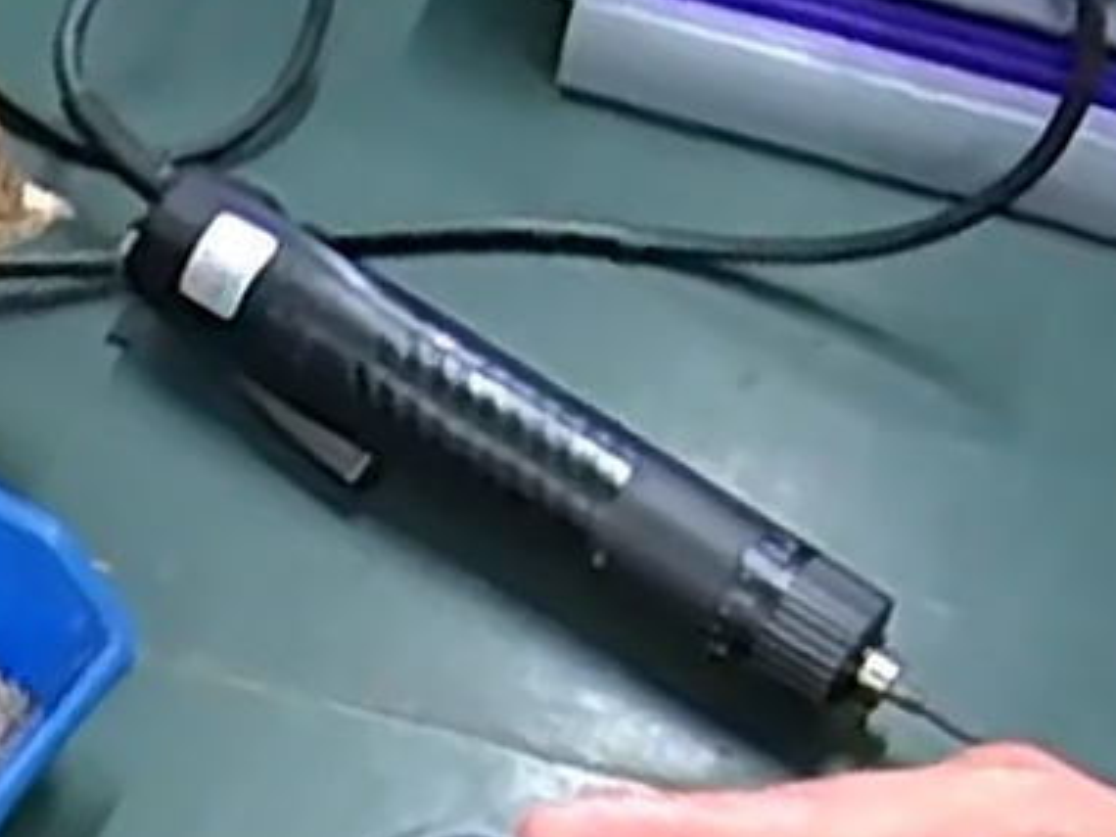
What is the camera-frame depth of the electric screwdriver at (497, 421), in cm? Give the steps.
Opposite edges: (139, 216), (973, 744)
Actual size across the view ≈ 22.4 cm
Size in pixels = √((973 − 139)² + (744 − 216)²) = 987 px
Focal length ≈ 2270 px
Distance from the camera = focal length × actual size / size in pixels = 2270 × 22.4 / 987 = 51.5 cm
